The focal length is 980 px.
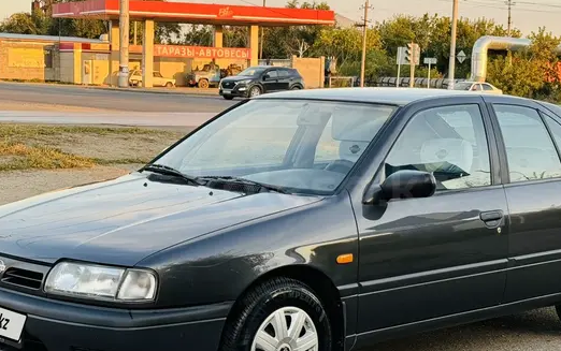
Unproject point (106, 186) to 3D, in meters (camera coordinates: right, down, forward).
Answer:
(-0.92, 0.06, 5.23)

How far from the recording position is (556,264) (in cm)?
561

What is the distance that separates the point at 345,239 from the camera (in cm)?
453

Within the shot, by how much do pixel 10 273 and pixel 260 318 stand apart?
3.54 ft

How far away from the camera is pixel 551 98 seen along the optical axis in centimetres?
6261

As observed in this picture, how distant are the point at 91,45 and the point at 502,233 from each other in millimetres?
62942

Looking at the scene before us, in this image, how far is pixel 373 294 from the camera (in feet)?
15.3

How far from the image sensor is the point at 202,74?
214 feet

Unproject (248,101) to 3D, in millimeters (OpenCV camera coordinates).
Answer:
(-196, -459, 6067)

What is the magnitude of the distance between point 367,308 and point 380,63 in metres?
75.3

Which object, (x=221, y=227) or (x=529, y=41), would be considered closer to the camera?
(x=221, y=227)

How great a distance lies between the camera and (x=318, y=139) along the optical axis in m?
5.30

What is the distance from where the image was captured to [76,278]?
13.2 ft

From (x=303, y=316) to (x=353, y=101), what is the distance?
4.86 ft

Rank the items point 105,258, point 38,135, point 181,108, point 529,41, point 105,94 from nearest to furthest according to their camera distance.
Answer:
1. point 105,258
2. point 38,135
3. point 181,108
4. point 105,94
5. point 529,41

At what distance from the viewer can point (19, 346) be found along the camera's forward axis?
412 centimetres

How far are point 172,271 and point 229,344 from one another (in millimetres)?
418

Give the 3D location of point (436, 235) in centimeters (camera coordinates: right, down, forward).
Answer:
(79, 31, 493)

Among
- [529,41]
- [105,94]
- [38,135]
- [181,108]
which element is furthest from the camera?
[529,41]

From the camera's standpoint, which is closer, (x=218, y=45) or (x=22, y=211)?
(x=22, y=211)

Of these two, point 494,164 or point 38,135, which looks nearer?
point 494,164

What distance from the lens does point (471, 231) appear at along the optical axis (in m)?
5.12

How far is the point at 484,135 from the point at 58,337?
8.77ft
